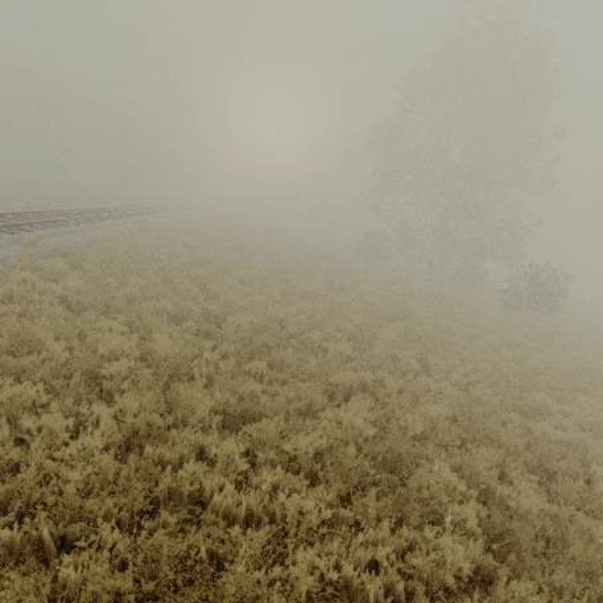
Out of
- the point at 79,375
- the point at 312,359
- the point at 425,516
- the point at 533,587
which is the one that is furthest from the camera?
the point at 312,359

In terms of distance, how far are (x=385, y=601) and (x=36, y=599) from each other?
302cm

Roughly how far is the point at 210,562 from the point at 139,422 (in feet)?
6.78

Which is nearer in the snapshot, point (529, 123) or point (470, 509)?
point (470, 509)

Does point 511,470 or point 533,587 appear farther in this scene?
point 511,470

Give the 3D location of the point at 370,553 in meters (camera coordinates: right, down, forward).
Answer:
(0.71, 2.61, 4.09)

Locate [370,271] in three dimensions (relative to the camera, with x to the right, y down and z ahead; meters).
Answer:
(4.73, -1.93, 29.32)

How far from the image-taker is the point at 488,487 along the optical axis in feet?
19.2

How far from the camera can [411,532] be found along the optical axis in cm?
445

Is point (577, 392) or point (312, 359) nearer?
point (312, 359)

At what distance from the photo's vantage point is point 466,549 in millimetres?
4544

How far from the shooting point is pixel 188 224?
3332 centimetres

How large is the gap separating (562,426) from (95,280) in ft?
41.1

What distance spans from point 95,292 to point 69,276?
2059 millimetres

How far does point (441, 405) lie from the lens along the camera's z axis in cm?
759

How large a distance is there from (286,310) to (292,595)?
958 centimetres

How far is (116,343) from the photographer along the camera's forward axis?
25.7ft

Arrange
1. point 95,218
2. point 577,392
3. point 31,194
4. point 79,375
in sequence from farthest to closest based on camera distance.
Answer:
point 31,194, point 95,218, point 577,392, point 79,375

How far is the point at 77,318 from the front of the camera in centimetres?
905

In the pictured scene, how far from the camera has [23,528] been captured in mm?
3565

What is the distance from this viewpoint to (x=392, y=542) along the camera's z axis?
4529 mm
